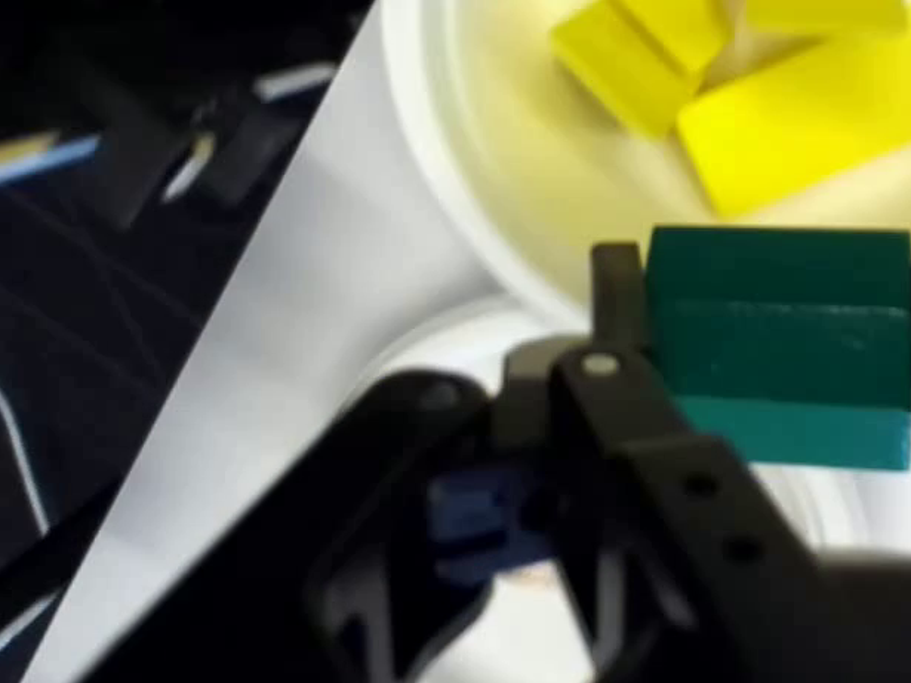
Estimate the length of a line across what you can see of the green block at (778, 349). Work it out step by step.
Real size ≈ 3.7 cm
Edge pixels: (775, 464), (782, 230)
Size in pixels = √((782 − 775)² + (464 − 230)²) = 234 px
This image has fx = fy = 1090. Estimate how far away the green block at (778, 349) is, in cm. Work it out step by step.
Distance from the camera = focal length × real size / size in pixels = 1090 × 3.7 / 234 = 17.2 cm
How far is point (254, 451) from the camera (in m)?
0.312
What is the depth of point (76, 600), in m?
0.335
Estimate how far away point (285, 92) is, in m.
0.260
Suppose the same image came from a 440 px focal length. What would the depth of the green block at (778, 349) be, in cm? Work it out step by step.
Distance from the camera = focal length × real size / size in pixels = 440 × 3.7 / 234 = 7.0 cm
